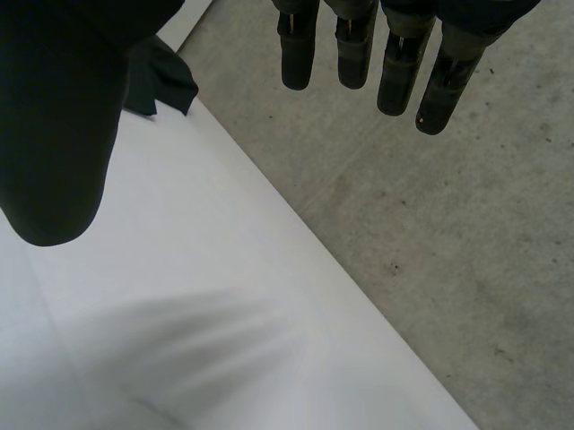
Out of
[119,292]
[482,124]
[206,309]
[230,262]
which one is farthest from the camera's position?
[482,124]

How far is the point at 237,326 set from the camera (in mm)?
308

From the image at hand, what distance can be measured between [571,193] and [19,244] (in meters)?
0.676

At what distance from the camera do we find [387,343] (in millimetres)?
543

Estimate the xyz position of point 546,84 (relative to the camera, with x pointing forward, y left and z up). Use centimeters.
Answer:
(55.5, -41.7, 20.3)

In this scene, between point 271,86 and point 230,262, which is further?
point 271,86

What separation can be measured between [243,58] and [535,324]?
2.592 feet

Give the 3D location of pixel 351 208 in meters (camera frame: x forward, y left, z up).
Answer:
(0.688, -0.130, 0.008)

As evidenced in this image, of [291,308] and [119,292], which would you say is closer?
[119,292]

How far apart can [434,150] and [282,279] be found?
0.379 m

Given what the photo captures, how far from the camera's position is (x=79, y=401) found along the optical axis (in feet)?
0.576

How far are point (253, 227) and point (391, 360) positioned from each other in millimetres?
273

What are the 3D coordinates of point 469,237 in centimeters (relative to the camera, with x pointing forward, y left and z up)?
(58.7, -31.0, -4.3)

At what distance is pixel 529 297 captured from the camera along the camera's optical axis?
54.0cm

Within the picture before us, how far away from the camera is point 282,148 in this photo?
0.773 metres

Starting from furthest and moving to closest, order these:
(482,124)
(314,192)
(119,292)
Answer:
(314,192), (482,124), (119,292)

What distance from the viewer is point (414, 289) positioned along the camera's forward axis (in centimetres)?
62.0

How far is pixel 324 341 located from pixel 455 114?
0.462 m

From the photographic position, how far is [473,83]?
60.6 centimetres

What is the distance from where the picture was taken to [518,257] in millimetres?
552

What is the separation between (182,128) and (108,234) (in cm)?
36.8

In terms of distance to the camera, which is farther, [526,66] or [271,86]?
[271,86]

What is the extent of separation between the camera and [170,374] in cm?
22.5
